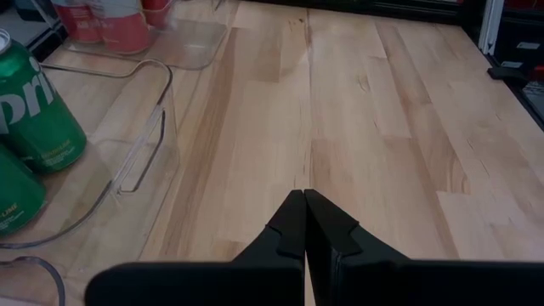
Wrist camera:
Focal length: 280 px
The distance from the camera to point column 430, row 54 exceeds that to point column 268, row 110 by 13.1 cm.
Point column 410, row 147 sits 34.8 cm from the camera.
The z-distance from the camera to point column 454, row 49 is 52.1 cm.
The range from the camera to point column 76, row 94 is 35.7 cm.
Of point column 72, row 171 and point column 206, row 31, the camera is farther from point column 206, row 31.
